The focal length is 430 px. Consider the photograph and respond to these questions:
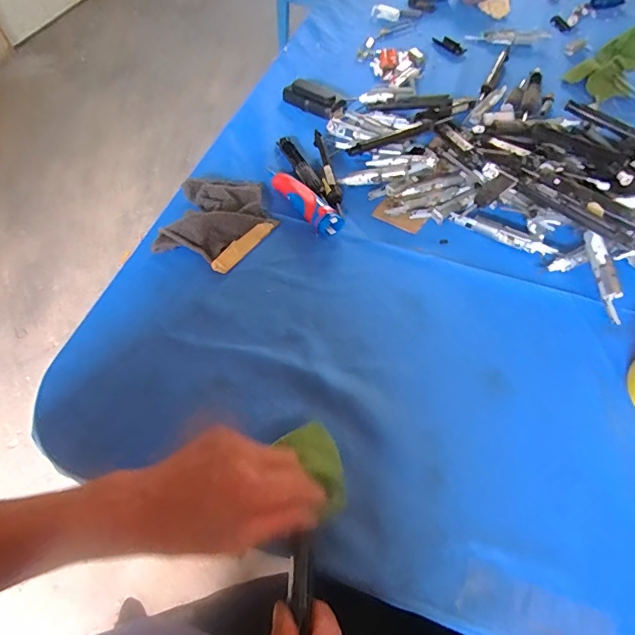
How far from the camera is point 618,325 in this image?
0.472 m

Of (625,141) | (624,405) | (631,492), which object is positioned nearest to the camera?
(631,492)

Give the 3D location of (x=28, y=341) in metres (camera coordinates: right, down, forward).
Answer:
(-0.844, 0.070, 1.265)

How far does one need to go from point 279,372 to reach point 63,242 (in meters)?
1.334

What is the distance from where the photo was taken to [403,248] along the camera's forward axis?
550 millimetres

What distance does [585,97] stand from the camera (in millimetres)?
700

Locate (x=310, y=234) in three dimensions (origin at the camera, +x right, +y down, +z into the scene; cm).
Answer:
(-1.0, -10.7, 55.9)

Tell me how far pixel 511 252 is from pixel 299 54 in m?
0.569

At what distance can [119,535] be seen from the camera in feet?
0.956

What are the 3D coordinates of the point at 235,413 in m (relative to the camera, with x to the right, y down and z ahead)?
(-0.082, 0.097, 0.436)

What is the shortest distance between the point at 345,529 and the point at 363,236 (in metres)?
0.346

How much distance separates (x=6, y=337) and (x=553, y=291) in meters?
1.390

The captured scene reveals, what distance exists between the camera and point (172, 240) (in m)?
0.548

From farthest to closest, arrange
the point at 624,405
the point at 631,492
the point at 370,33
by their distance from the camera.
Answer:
the point at 370,33 > the point at 624,405 > the point at 631,492

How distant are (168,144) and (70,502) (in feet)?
5.371

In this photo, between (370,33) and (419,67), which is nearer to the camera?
(419,67)

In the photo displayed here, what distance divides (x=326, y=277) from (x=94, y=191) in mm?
1372

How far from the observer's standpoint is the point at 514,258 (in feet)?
1.732

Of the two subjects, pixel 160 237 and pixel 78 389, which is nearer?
pixel 78 389

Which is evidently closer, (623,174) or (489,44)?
(623,174)

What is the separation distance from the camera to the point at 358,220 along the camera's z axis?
57.8 cm

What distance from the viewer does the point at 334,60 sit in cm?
79.6

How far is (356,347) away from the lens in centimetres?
47.3
